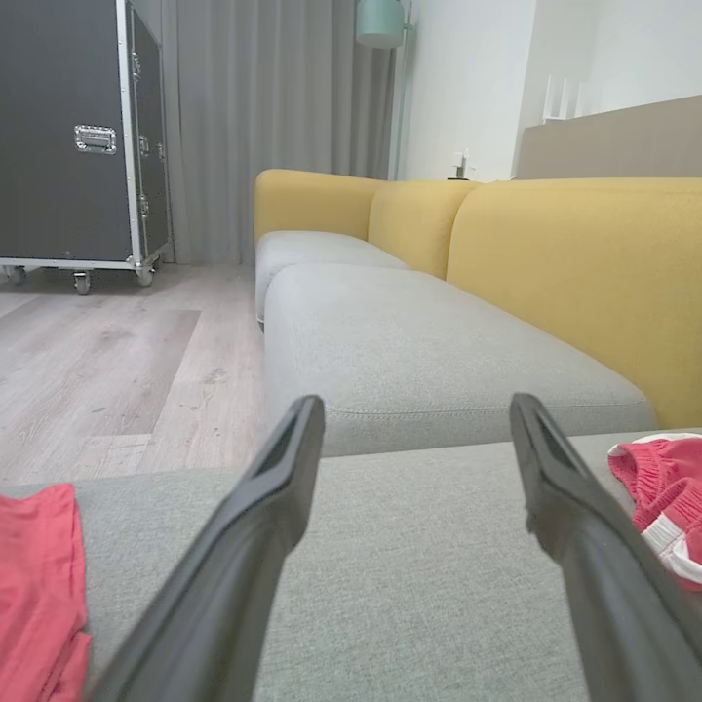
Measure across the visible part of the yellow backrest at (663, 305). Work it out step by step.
Real span ≈ 42.9 cm
Opposite edges: (658, 419), (670, 178)
Span in the image = √((670 − 658)² + (419 − 178)²) = 241 px
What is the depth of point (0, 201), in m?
1.953
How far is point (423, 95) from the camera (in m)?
2.745
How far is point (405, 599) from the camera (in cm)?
25.1
